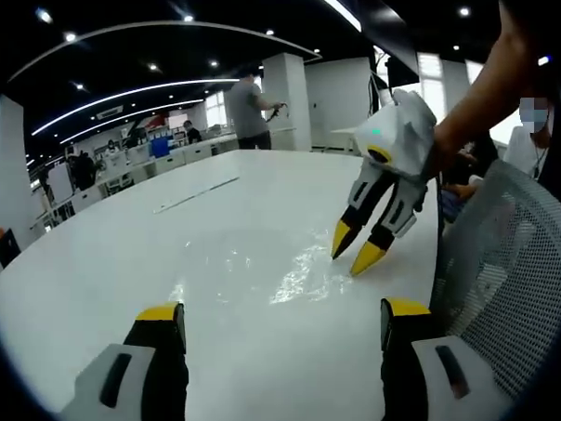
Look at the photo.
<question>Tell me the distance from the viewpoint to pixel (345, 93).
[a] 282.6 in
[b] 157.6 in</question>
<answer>b</answer>
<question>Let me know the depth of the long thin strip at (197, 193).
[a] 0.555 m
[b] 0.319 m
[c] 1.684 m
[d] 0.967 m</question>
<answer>a</answer>
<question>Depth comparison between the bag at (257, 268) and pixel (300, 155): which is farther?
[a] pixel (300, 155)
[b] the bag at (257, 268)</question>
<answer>a</answer>
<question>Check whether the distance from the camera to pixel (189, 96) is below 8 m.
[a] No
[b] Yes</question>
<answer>b</answer>
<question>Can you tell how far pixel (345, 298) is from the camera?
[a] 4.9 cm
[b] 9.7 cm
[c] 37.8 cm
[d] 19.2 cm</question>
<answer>d</answer>
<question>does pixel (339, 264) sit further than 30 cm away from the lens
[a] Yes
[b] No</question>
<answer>b</answer>
